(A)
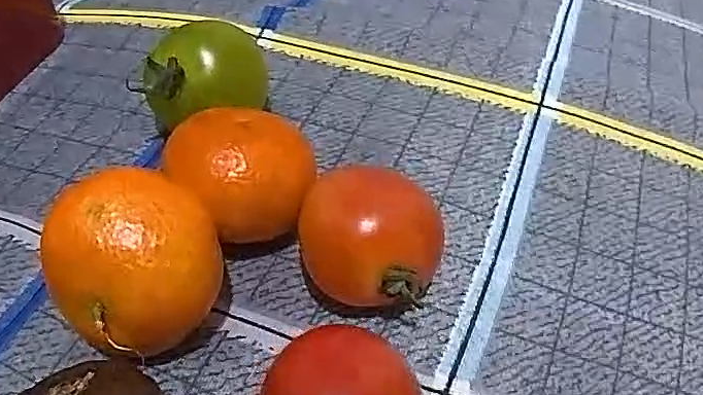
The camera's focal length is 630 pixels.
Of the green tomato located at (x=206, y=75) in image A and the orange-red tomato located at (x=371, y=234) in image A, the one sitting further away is the green tomato.
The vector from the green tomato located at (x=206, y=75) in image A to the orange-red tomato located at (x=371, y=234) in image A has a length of 7.0 centimeters.
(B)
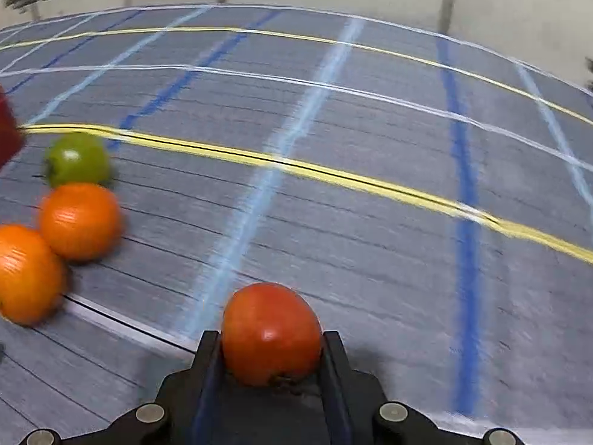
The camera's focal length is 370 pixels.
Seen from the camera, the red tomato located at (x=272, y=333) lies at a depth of 10.1 centimeters.
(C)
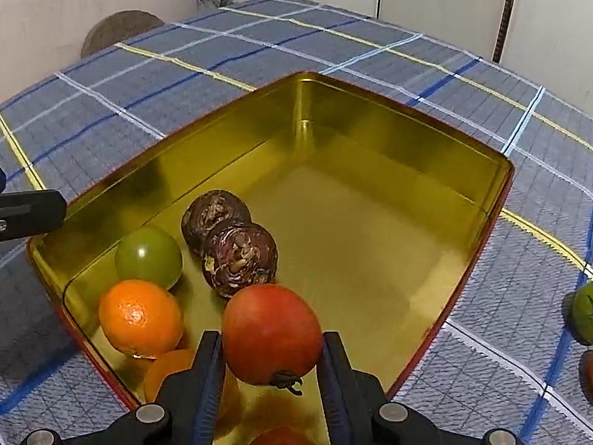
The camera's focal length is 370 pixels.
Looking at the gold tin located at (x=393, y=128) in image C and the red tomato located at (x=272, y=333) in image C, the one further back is the gold tin.
